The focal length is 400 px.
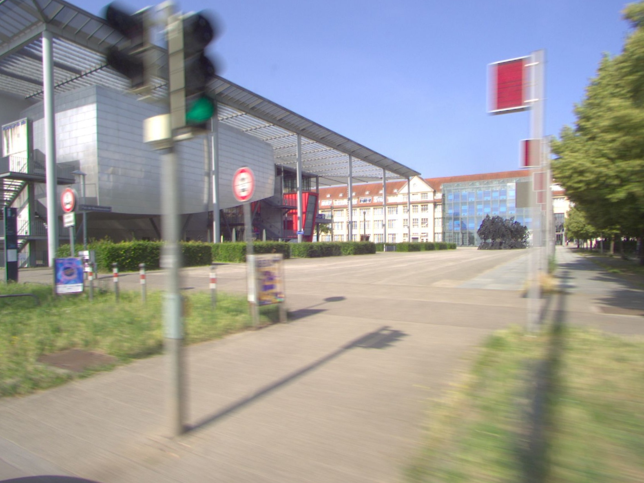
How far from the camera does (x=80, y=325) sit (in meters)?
6.83

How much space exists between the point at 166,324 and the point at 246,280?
8498mm

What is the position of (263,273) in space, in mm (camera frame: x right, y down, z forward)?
(-1033, 550, 7009)

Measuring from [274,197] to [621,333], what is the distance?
5286 centimetres

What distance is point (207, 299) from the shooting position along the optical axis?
29.0 ft

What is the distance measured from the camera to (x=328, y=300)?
1029 cm

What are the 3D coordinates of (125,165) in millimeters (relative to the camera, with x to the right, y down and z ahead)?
(-16554, -6096, 33255)

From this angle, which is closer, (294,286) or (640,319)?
(640,319)

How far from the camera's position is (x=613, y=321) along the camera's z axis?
7252 millimetres

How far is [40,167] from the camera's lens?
32229mm

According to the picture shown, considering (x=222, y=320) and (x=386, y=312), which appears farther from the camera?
(x=386, y=312)

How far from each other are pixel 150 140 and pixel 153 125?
0.12m

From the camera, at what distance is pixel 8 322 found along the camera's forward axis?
6856 mm

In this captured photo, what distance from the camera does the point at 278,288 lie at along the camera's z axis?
287 inches

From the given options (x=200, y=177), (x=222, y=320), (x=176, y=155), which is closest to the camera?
(x=176, y=155)

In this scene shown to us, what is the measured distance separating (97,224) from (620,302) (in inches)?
1963

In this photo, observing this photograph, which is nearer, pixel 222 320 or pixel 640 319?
pixel 222 320

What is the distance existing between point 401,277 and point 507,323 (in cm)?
888

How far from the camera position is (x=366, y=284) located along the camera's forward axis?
13183 millimetres

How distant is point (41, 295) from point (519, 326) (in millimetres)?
11451

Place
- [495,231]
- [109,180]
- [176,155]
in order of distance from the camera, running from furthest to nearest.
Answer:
[495,231], [109,180], [176,155]

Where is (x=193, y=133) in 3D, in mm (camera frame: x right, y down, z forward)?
(-972, -783, 3008)

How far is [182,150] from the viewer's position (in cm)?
317
